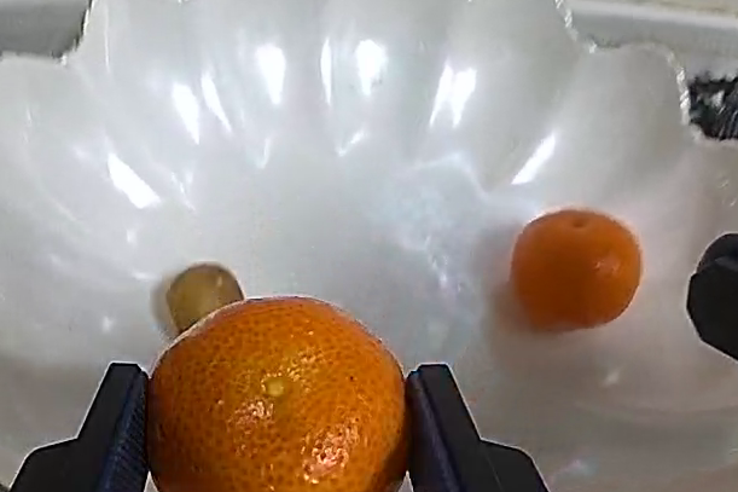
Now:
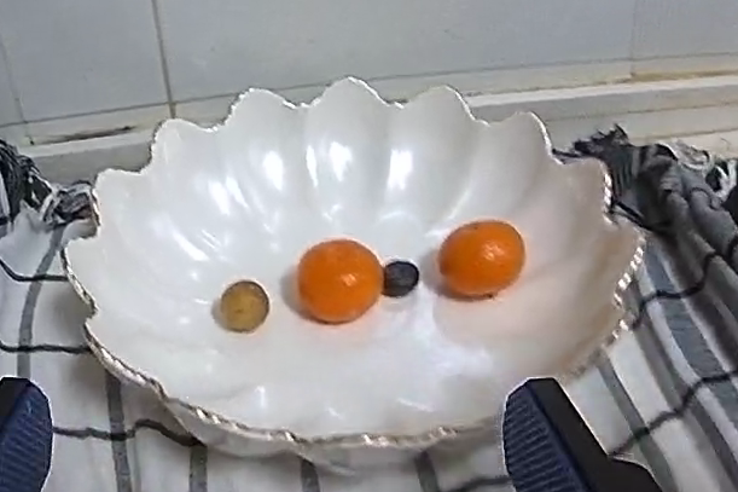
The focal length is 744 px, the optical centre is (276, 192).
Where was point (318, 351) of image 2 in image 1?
hidden
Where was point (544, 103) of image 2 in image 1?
[651, 23]
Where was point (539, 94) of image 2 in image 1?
[644, 10]
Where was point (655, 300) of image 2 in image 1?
out of view
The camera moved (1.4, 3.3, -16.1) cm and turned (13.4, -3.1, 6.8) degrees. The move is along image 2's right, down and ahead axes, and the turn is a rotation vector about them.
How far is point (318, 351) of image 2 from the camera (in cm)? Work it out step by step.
Match in image 1: hidden, so can't triangulate
Depth by eye ~ 37.4 cm
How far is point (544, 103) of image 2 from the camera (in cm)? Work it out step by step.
Match in image 1: (651, 23)
Lens distortion: too large to triangulate
Depth by eye ~ 50.8 cm
